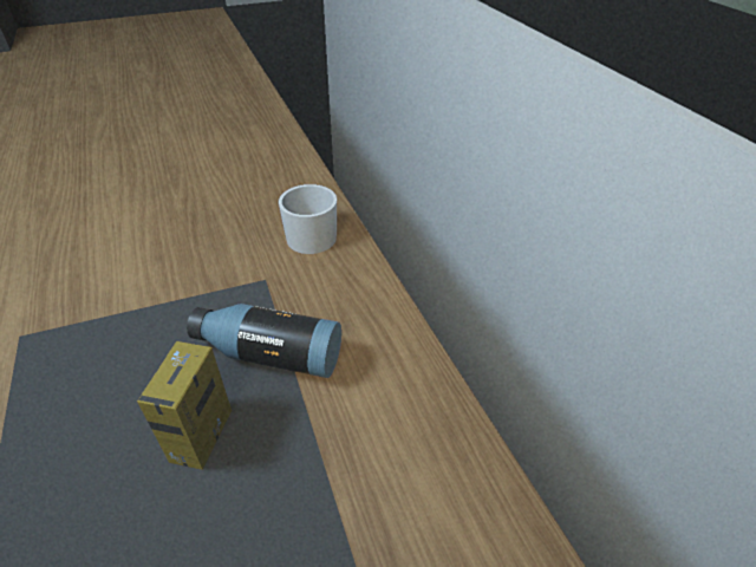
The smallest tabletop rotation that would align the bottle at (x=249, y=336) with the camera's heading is 76°.
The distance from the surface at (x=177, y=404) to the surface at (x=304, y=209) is 33.3 cm.
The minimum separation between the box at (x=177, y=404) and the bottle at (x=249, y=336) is 4.1 cm.
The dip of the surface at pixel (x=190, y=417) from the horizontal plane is 90°.
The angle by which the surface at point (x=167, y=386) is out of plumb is 90°.
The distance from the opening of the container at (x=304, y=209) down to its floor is 5.1 cm.
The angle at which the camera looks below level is 43°.
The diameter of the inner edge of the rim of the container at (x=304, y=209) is 5.9 cm.
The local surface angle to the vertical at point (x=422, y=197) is 0°.
